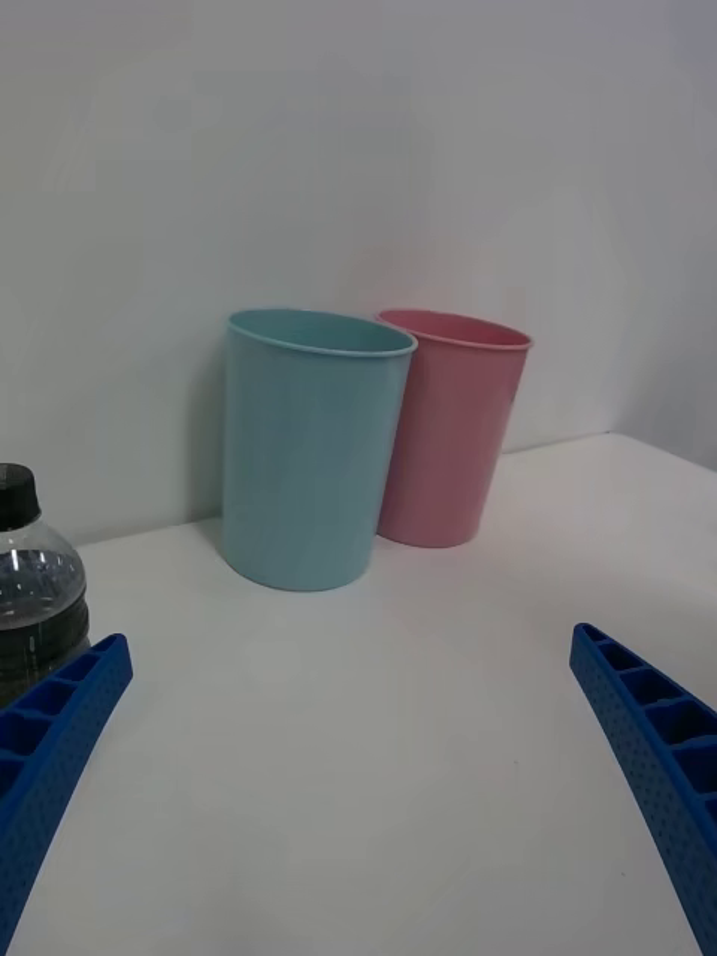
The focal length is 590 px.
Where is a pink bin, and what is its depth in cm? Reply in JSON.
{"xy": [448, 427], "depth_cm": 56.6}
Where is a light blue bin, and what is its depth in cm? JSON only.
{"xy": [309, 444], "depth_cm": 46.3}
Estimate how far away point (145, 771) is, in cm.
34.2
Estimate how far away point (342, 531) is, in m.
0.51
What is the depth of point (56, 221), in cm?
43.5
